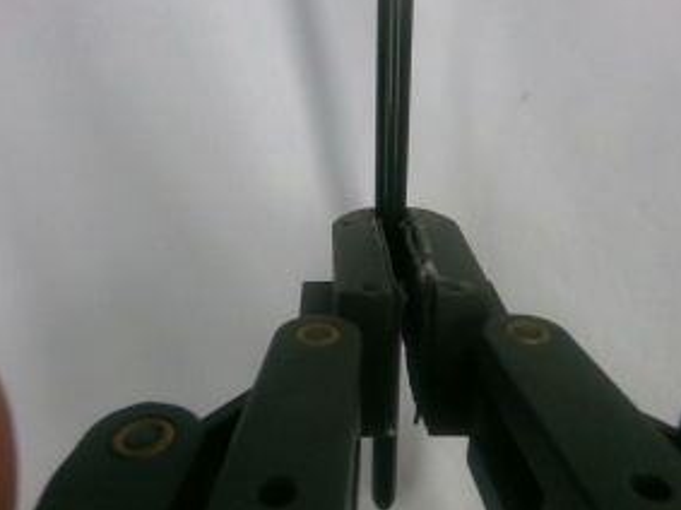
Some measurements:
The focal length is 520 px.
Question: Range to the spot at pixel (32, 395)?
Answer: The spot at pixel (32, 395) sits about 13.1cm away.

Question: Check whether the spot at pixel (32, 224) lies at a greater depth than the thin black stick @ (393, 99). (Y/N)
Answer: Y.

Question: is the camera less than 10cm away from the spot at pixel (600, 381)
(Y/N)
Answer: Y.

